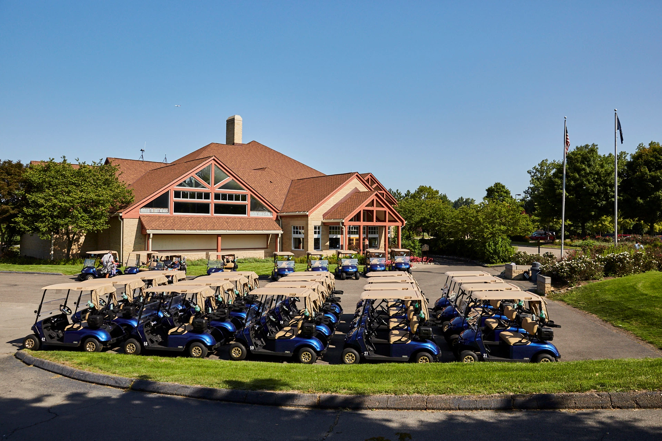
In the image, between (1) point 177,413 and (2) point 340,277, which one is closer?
(1) point 177,413

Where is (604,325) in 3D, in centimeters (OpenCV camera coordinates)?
(847, 324, 1314)

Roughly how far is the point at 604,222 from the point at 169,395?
55515mm

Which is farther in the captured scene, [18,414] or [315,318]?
[315,318]

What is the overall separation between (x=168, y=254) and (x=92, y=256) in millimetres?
4564

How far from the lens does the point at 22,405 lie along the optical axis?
22.7 ft

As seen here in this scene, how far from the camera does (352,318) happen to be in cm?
1395

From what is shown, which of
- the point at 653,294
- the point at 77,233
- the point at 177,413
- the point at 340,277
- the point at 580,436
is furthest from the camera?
the point at 77,233

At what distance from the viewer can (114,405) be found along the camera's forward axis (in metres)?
6.87

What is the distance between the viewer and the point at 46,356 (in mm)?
9250

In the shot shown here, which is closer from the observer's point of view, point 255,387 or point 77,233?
point 255,387

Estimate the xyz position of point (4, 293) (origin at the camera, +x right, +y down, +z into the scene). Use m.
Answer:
(-13.66, 3.07, 17.78)

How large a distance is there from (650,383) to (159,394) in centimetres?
790

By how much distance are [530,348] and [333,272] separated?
1641 cm

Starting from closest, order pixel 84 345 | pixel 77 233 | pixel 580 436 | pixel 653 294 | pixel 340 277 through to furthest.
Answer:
pixel 580 436 < pixel 84 345 < pixel 653 294 < pixel 340 277 < pixel 77 233

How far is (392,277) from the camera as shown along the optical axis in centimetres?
1291

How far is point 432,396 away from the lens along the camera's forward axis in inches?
258

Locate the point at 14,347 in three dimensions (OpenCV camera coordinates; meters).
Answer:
(-7.76, 3.13, 10.43)

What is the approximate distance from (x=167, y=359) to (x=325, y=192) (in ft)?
85.6

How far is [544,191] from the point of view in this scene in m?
49.4

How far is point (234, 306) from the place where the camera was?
12125 millimetres

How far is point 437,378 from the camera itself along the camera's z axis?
24.1 ft

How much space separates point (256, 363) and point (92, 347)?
417 centimetres
